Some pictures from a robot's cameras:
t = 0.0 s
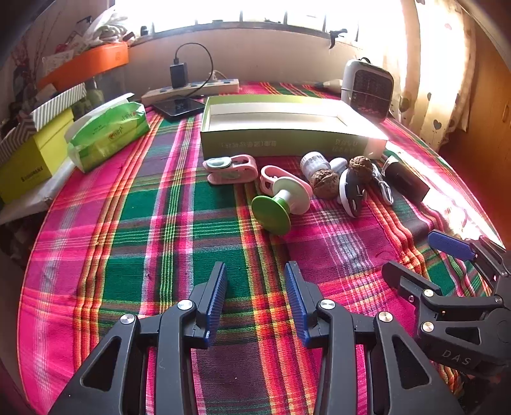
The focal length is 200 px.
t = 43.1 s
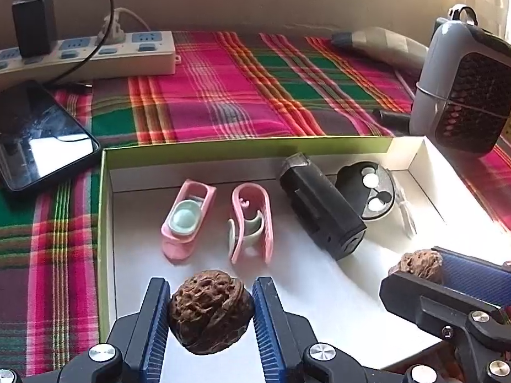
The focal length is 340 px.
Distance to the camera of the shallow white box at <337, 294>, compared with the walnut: farther.
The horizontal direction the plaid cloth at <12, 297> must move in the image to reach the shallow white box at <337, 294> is right.
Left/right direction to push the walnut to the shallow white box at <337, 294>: right.
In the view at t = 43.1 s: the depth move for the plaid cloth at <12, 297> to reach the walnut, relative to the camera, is closer
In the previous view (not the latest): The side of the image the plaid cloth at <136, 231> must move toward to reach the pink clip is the right.
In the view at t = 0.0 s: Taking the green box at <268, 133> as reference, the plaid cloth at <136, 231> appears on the left side in the photo.
